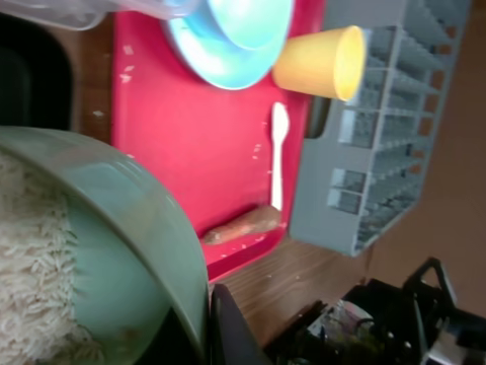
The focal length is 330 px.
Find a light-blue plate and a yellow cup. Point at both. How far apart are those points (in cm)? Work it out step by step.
Light-blue plate: at (232, 67), depth: about 32.6 cm
Yellow cup: at (318, 70), depth: about 34.2 cm
Gap across the image: about 9.1 cm
Depth gap = 34.2 - 32.6 = 1.6 cm
Total distance = sqrt(gap across the image^2 + depth gap^2) = sqrt(9.1^2 + 1.6^2) = 9.2 cm
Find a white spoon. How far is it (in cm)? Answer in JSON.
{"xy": [279, 113], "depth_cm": 41.4}
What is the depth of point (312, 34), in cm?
35.5
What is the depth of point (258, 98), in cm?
38.2
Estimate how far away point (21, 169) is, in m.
0.099
